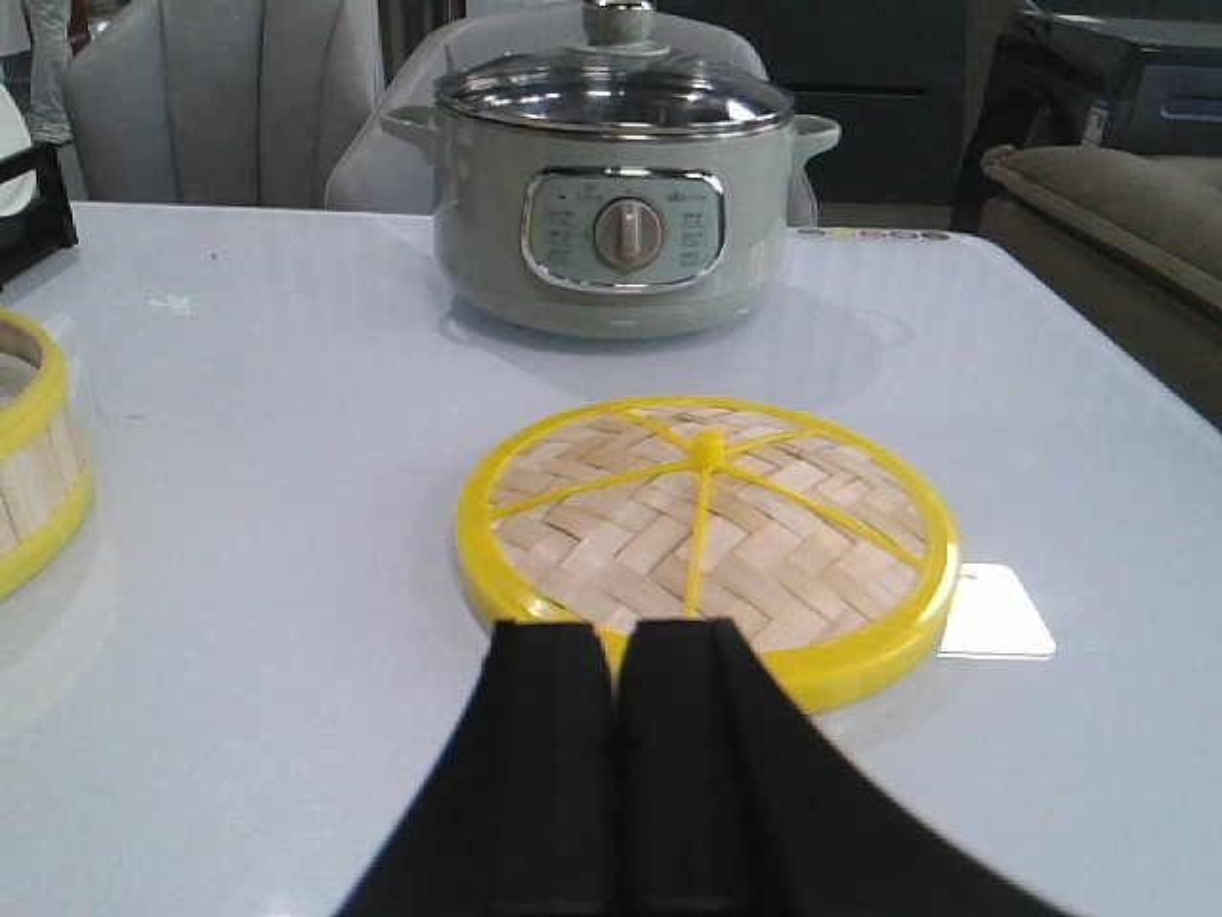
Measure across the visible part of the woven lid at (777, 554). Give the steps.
Physical span ≈ 21.2 cm
Edge pixels: (470, 479), (950, 597)
Span in pixels = √((950 − 470)² + (597 − 479)²) = 494 px
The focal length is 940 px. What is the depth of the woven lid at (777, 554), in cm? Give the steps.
Depth = focal length × physical span ÷ span in pixels = 940 × 21.2 ÷ 494 = 40.3 cm
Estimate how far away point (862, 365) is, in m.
0.613
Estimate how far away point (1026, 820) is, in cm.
30.6
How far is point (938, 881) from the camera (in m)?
0.066
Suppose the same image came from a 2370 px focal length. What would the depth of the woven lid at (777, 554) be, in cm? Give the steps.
Depth = focal length × physical span ÷ span in pixels = 2370 × 21.2 ÷ 494 = 101.7 cm
